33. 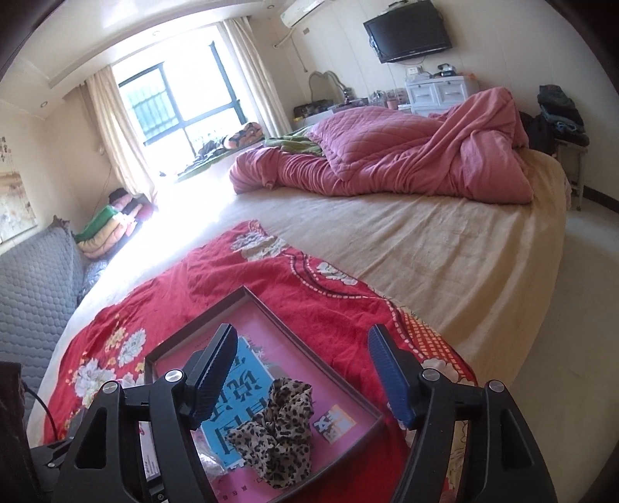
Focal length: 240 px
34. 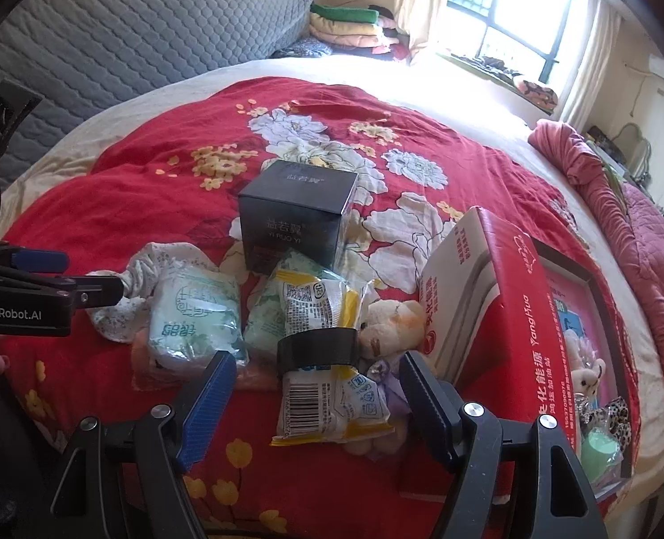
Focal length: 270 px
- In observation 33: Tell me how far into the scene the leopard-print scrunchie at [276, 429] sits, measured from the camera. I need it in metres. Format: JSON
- {"result_m": 0.18}
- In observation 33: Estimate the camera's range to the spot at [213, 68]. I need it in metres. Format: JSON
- {"result_m": 2.60}
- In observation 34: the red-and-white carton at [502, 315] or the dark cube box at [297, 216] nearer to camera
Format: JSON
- {"result": "red-and-white carton"}
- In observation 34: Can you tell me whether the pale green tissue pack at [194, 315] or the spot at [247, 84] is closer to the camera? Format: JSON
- {"result": "pale green tissue pack at [194, 315]"}
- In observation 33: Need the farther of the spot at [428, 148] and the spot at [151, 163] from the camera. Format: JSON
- {"result": "spot at [151, 163]"}
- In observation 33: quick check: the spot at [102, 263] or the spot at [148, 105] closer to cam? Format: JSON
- {"result": "spot at [102, 263]"}
